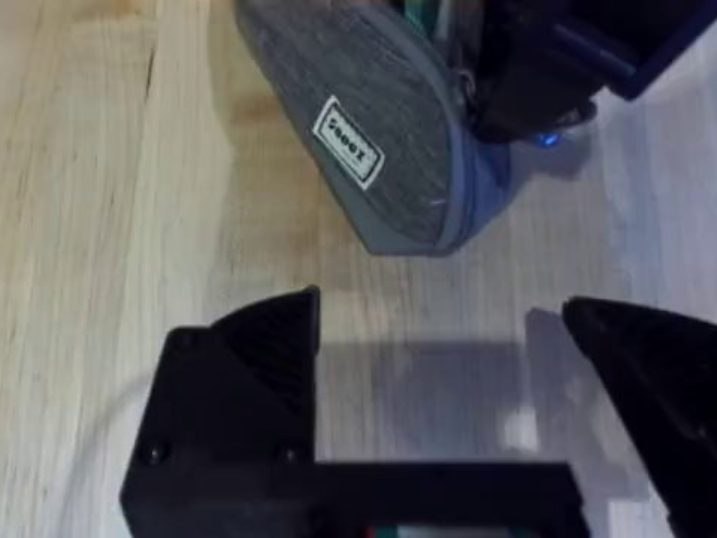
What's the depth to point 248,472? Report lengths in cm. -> 10.5 cm
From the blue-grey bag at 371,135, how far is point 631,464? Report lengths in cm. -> 17.7 cm
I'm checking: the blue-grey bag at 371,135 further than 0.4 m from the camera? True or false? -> False
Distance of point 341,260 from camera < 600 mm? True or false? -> True
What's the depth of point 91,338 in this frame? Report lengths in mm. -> 248 mm
